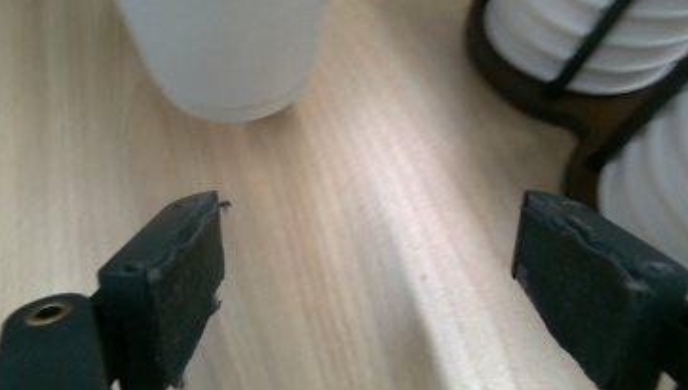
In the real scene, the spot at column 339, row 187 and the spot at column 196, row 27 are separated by 8.8 cm, point to point.
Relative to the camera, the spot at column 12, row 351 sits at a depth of 5.3 cm.
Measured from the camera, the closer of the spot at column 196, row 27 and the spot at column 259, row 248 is the spot at column 196, row 27.
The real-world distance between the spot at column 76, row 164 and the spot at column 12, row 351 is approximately 16.3 cm.
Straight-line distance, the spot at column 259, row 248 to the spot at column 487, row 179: 10.3 cm.
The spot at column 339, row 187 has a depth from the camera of 18.3 cm.
